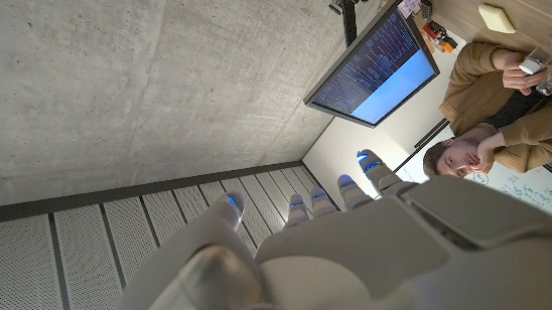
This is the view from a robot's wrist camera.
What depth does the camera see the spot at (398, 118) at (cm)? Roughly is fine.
209
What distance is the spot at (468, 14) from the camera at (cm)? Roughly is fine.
77
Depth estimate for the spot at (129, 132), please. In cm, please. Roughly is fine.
115
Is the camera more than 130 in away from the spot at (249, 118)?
No
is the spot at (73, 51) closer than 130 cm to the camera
Yes
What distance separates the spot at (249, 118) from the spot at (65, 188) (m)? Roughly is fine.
1.08
